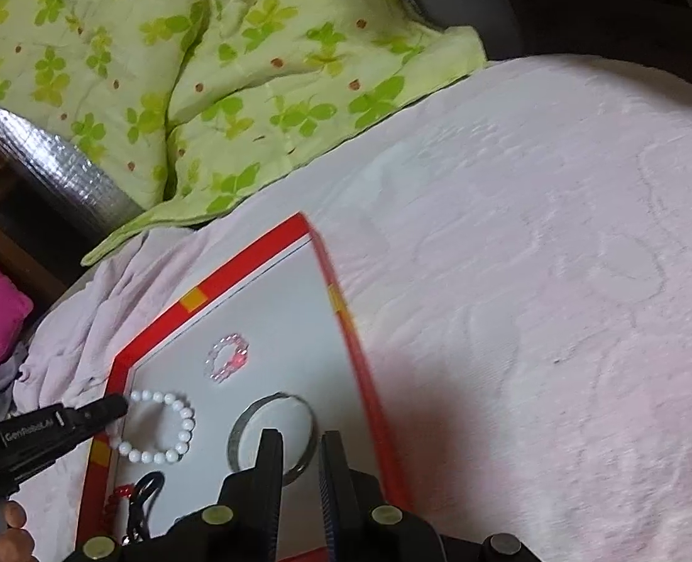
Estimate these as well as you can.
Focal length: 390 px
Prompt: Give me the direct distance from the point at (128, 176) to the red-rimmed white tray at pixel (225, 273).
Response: about 55.0 cm

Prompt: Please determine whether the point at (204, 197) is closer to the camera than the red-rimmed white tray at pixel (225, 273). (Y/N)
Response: N

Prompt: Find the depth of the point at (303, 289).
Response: about 29.9 cm

